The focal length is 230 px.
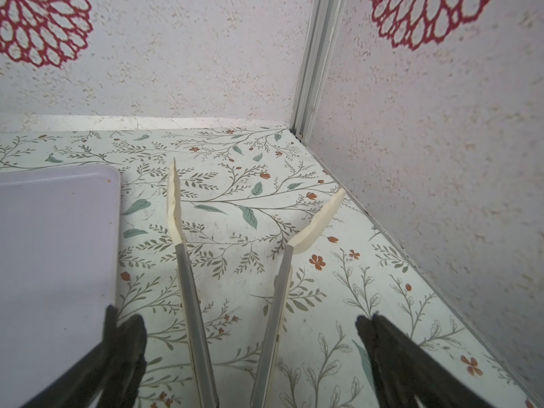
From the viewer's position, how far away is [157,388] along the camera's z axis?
0.145 m

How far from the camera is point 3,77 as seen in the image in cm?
32.1

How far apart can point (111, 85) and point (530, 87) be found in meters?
0.543

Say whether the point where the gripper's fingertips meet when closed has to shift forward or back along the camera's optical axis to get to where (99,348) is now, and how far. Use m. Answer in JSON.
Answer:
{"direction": "back", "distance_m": 0.024}

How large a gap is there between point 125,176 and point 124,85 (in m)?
0.199

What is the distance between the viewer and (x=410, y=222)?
0.329 m

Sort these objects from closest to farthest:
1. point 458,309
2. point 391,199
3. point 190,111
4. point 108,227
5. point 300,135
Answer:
point 108,227 < point 458,309 < point 391,199 < point 190,111 < point 300,135

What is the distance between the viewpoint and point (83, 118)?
0.389 meters

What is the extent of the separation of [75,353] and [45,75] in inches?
16.26

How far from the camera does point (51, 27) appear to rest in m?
0.311

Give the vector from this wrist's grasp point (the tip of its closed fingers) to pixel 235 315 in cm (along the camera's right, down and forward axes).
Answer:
(-2.4, 3.7, 9.3)

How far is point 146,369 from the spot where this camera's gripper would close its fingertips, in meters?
0.111

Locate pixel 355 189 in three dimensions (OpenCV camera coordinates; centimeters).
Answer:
(15.0, -2.5, 42.2)

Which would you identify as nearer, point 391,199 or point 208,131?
point 391,199

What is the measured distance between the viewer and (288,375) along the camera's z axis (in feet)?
0.537

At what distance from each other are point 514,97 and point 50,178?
49.8 cm

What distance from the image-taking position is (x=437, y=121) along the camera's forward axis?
0.284 meters

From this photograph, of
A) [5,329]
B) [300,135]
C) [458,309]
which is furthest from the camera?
[300,135]

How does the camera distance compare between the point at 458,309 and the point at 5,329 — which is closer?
the point at 5,329

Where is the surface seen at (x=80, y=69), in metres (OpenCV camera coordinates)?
(-0.313, -0.206, 0.351)

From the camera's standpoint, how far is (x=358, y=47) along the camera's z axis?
0.379 metres

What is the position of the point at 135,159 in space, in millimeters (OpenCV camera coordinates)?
(-201, -61, 322)

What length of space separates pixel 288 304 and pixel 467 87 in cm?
28.2

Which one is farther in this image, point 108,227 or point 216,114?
point 216,114

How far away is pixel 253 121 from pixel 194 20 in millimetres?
202

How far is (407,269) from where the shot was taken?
25.2cm

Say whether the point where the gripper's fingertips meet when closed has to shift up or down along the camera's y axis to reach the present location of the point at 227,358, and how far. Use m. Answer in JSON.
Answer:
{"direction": "down", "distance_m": 0.055}
